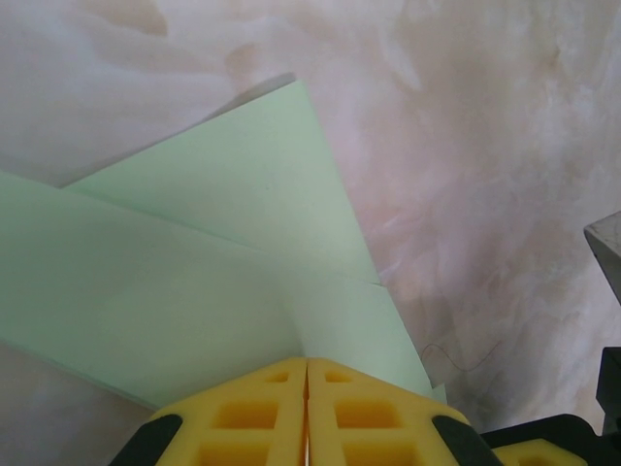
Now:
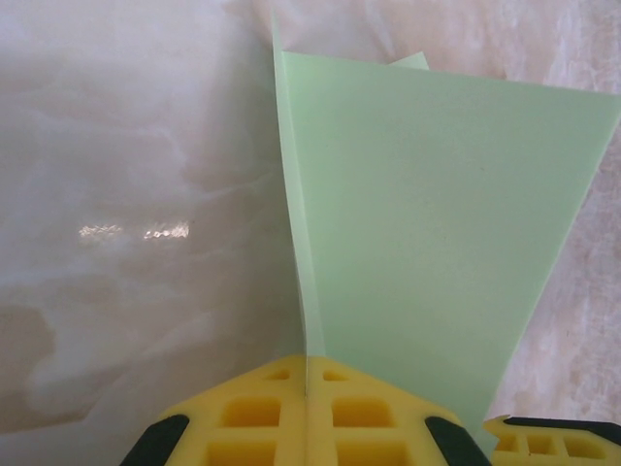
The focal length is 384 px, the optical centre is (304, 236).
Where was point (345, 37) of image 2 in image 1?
[360, 93]
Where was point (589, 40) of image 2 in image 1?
out of view
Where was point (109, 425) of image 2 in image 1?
out of view
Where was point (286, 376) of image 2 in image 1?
on the gripper
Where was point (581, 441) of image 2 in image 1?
moved
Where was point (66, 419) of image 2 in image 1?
out of view
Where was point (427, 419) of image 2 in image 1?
on the gripper
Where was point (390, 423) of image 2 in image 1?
on the gripper
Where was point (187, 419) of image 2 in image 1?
on the gripper
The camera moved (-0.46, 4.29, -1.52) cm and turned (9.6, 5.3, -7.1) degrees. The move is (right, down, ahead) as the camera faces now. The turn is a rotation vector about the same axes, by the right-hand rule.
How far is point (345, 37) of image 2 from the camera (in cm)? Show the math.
Match in image 1: (360, 93)
Lens distortion: small
With the camera's turn undone = (360, 93) rotated by (-9.6, -5.3, 7.1) degrees = (335, 169)
Shift in y = 169 - 37 = 132 px
Pixels from centre = 169 - 236 = -67 px
Depth = (focal length * move down - pixels from centre * move ahead) / shift = (384 * 4.29 - (-67) * (-1.52)) / 132 = (1647.36 - 101.84) / 132 = 1545.52 / 132 = 11.7 cm
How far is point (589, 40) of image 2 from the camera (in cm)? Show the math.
Match in image 1: out of view, so can't triangulate
Depth: about 25.4 cm
